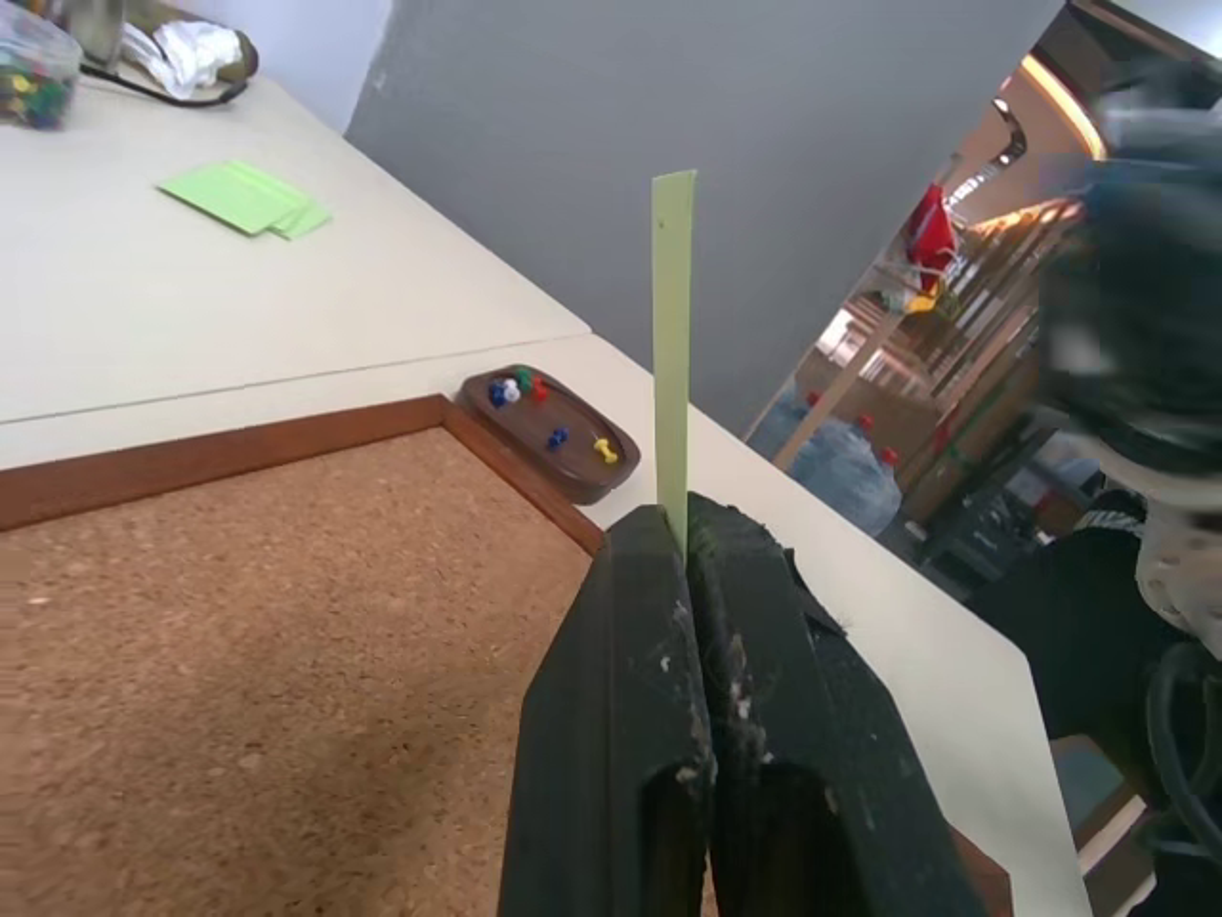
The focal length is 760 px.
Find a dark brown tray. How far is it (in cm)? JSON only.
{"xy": [526, 449], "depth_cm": 36.0}
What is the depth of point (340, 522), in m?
0.237
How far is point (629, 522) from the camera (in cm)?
8.8
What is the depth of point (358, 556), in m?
0.229
